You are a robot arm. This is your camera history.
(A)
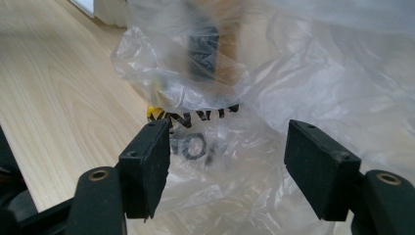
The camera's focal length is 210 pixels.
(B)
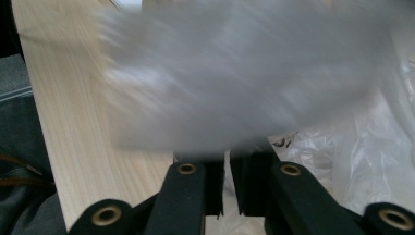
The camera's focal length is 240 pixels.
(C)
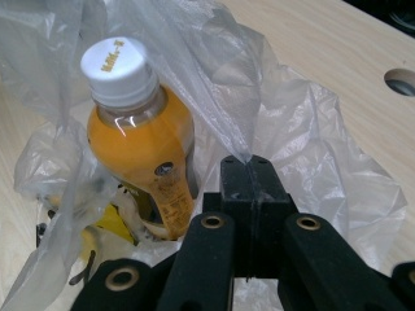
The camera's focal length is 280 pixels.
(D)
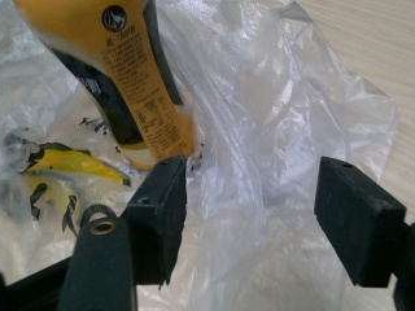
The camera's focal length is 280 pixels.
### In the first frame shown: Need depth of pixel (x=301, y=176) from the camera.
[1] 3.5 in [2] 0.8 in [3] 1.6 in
1

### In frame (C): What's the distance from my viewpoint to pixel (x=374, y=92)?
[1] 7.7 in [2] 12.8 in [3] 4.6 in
2

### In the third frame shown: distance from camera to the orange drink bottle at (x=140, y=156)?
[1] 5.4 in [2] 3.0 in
1

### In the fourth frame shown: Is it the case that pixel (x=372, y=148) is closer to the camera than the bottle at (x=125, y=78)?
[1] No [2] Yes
1

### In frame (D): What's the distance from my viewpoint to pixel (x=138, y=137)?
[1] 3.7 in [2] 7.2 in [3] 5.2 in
2

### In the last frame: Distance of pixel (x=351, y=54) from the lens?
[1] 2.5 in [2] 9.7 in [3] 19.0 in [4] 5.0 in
2

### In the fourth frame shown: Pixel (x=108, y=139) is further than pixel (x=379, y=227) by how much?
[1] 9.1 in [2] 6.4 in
2

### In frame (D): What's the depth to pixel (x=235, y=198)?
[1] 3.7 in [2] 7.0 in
2

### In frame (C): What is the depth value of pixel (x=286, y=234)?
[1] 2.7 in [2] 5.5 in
1

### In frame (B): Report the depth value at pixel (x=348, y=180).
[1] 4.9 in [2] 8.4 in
2

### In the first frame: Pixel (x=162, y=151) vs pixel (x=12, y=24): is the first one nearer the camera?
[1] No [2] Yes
2

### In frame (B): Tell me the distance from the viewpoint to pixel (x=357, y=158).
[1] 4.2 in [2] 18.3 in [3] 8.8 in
3

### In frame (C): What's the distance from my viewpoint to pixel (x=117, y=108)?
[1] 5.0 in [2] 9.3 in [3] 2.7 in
1

